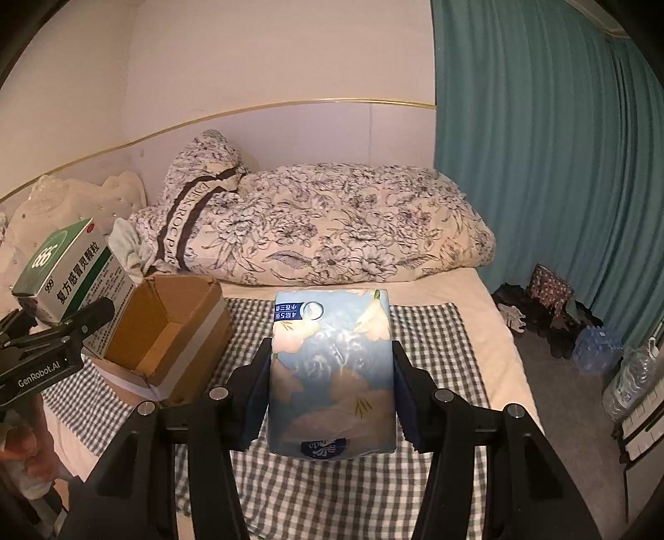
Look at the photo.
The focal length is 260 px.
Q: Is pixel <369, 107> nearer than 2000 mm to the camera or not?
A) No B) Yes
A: B) Yes
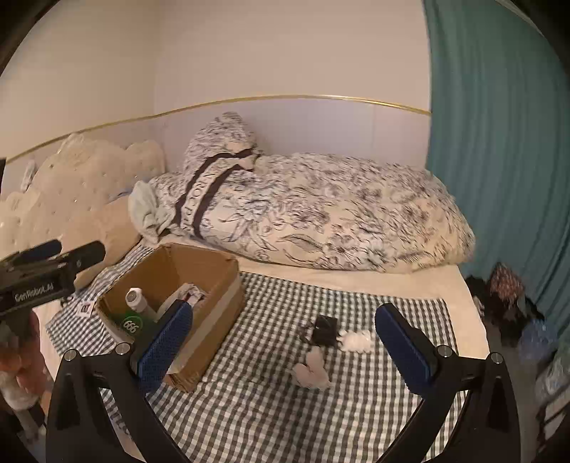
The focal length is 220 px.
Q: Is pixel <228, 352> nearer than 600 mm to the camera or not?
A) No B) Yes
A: B) Yes
